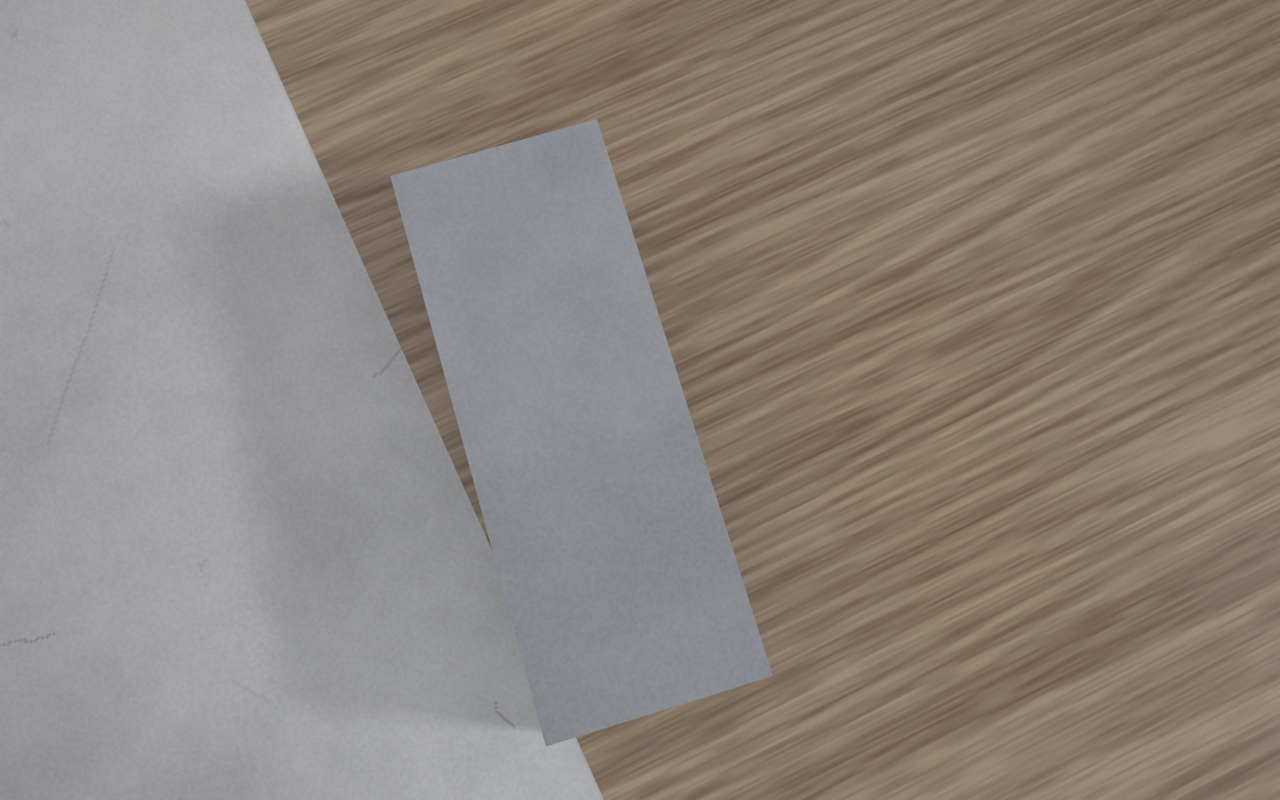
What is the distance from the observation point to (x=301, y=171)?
0.250 meters

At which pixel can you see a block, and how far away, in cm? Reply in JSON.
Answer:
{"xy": [577, 434], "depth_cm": 20.0}

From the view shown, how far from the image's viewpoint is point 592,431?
7.89 inches

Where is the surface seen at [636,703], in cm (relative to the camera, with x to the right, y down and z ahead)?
(-0.1, 4.9, 19.1)

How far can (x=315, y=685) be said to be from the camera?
0.227 metres

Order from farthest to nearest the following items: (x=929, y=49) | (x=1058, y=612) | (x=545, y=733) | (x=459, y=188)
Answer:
(x=929, y=49)
(x=1058, y=612)
(x=459, y=188)
(x=545, y=733)

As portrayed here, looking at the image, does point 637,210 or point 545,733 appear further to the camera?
point 637,210

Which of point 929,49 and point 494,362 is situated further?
point 929,49

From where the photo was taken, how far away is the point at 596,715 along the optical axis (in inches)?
7.49

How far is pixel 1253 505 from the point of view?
0.772ft

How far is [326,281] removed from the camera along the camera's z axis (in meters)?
0.245

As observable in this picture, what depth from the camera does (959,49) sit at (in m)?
0.257

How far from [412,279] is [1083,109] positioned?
14.8 centimetres

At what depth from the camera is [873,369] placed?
24.1 cm

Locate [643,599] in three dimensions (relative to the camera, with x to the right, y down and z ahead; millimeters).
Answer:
(1, 33, 194)

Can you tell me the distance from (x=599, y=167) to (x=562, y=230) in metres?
0.014

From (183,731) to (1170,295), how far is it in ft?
0.711

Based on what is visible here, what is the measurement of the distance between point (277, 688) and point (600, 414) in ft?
0.285
